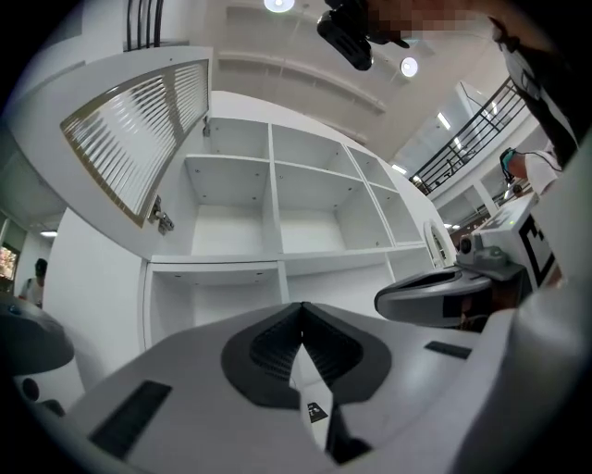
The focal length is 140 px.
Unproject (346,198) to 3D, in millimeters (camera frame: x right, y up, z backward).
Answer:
(230, 184, -653)

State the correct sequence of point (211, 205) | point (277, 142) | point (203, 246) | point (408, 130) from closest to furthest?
point (203, 246), point (211, 205), point (277, 142), point (408, 130)

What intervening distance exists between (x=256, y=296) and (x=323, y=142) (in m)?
0.80

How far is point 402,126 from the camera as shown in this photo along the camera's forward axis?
10.651 ft

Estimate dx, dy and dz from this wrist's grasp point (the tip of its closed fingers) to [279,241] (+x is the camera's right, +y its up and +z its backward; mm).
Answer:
(-50, 43, -188)

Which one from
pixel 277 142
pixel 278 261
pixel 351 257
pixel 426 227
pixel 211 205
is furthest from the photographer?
pixel 426 227

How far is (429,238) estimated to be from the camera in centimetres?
106.6

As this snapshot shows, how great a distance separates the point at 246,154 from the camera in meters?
0.66

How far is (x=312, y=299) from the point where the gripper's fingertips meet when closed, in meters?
0.45

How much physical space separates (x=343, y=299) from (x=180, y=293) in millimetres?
588

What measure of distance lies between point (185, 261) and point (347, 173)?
72.3 centimetres

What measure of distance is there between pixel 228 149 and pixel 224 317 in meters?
0.75

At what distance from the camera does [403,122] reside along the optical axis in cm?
316.4

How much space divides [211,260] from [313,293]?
410 millimetres

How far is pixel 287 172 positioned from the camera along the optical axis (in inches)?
18.21

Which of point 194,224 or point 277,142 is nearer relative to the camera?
point 194,224

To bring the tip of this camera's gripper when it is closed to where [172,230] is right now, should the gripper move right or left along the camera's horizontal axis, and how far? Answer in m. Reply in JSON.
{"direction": "left", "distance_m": 0.338}

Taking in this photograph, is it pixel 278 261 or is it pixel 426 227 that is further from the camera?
pixel 426 227

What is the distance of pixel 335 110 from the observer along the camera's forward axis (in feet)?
11.39

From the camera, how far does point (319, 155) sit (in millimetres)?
746

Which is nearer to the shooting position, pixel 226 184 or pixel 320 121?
pixel 226 184

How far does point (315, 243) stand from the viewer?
62.4 cm

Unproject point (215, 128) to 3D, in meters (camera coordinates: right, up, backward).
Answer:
(-0.385, 0.495, -0.490)

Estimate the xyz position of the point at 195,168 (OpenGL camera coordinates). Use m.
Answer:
(-0.329, 0.217, -0.360)

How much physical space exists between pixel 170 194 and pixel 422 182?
527.7 cm

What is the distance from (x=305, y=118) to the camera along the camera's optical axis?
1.36 metres

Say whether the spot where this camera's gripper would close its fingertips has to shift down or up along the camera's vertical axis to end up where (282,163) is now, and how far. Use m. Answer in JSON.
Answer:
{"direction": "up", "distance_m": 0.292}
